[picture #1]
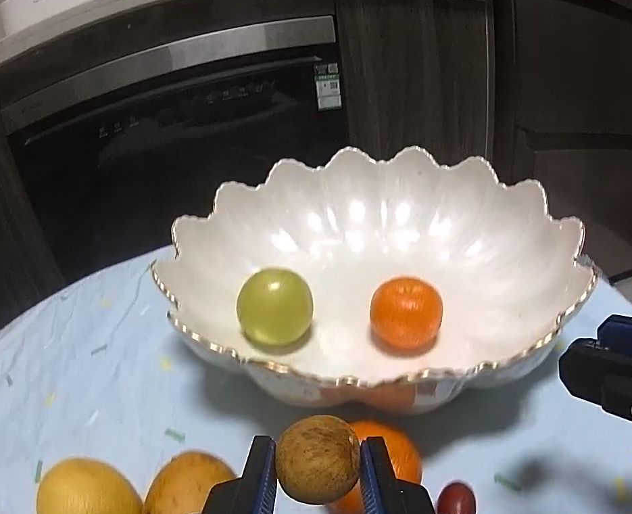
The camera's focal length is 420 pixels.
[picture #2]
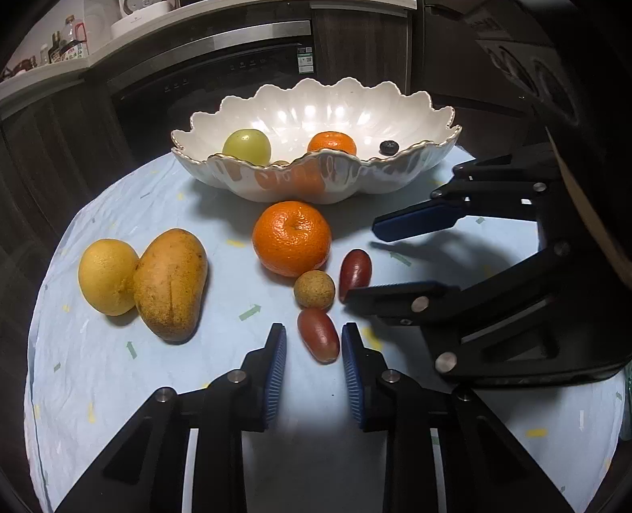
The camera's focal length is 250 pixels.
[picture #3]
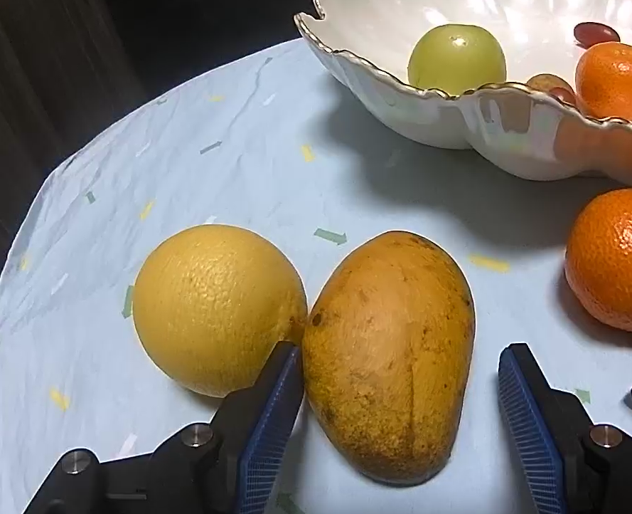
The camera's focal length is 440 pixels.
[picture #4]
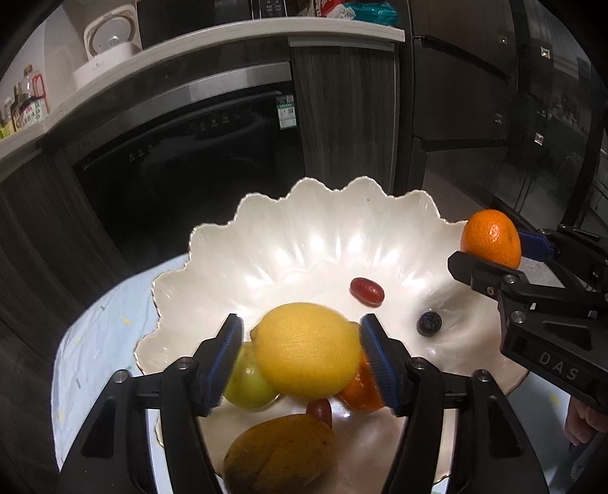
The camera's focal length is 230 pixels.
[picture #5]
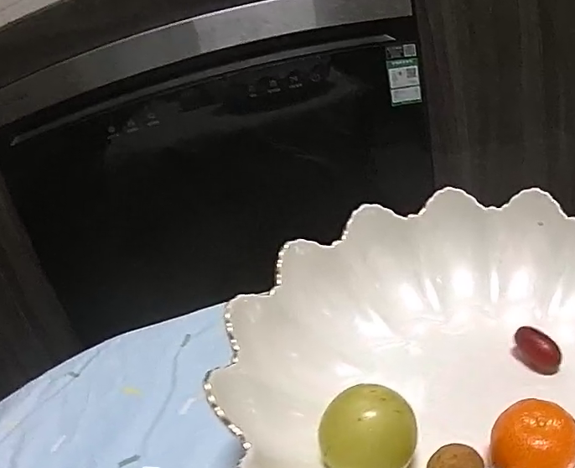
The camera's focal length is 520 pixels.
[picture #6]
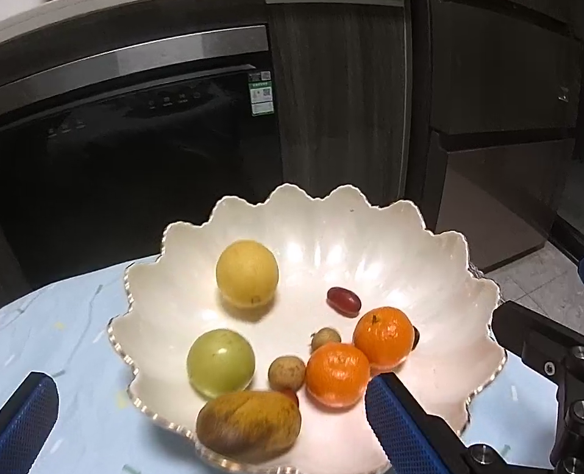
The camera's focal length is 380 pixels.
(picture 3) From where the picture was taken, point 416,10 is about 26 cm away.
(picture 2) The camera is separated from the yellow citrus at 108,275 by 11 cm.
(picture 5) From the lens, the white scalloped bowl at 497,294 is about 33 cm away.
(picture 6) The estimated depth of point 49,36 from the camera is 46 cm.
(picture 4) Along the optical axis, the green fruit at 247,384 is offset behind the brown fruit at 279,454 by 5 cm.
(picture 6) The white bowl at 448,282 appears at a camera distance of 30 cm.
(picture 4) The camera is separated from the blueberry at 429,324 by 17 cm.
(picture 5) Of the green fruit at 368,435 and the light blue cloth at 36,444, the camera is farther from the light blue cloth.
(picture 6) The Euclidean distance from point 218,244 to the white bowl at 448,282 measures 21 cm.
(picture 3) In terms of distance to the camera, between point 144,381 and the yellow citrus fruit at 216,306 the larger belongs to point 144,381.
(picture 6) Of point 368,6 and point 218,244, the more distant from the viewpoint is point 368,6.
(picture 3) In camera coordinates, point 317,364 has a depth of 11 cm.
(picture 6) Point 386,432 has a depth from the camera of 10 cm.
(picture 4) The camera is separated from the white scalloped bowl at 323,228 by 25 cm.
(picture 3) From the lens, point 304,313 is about 13 cm away.
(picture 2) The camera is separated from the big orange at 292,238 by 13 cm.
